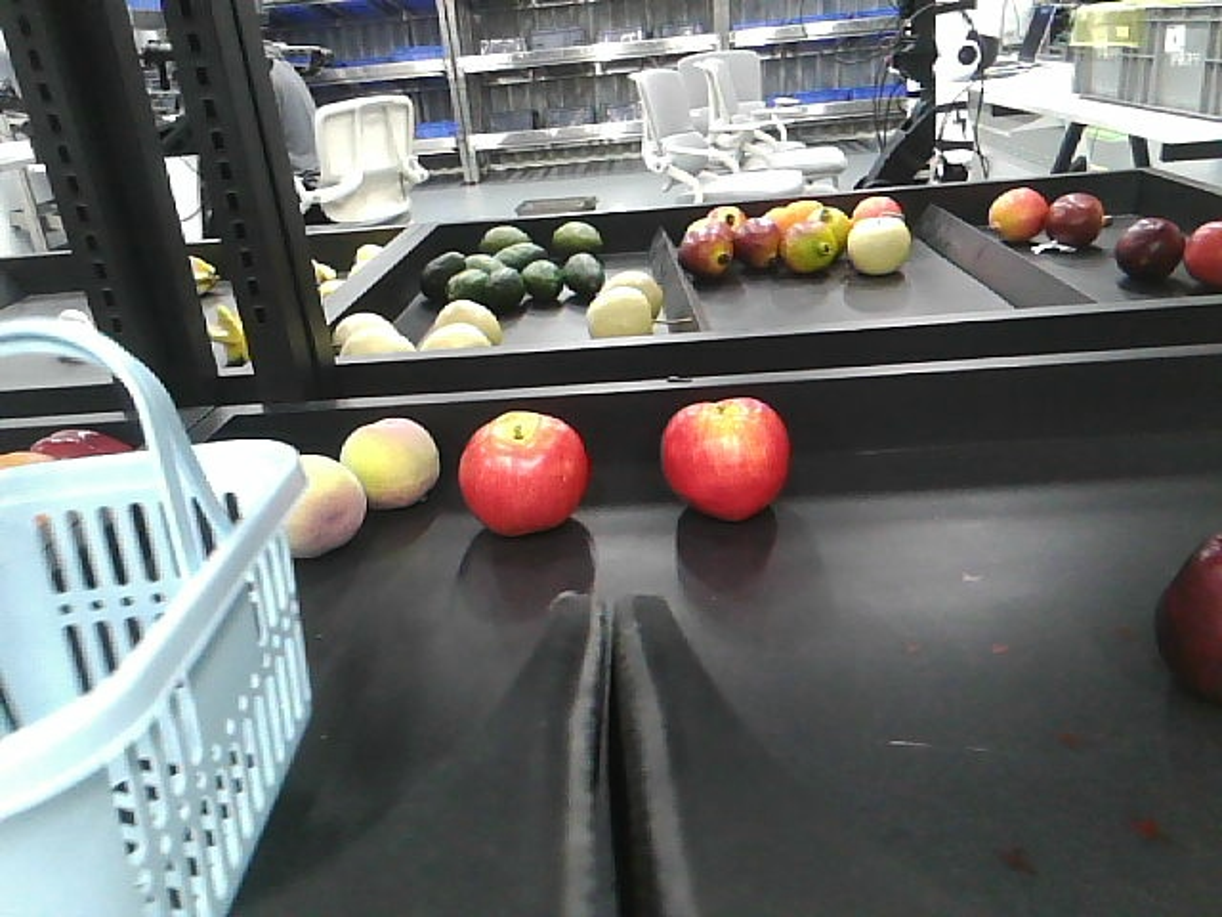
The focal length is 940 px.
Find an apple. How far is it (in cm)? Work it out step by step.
Position in the image: (524, 467)
Endpoints: (459, 473), (589, 473)
Size in the image = 589 - 459 = 130 px
True size ≈ 9.9 cm
Distance = focal length * true size / size in the image = 940 * 9.9 / 130 = 71.6 cm
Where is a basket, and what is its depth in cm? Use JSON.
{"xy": [155, 682], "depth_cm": 30.9}
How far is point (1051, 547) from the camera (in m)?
0.66
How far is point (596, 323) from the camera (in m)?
1.07
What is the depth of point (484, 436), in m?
0.72
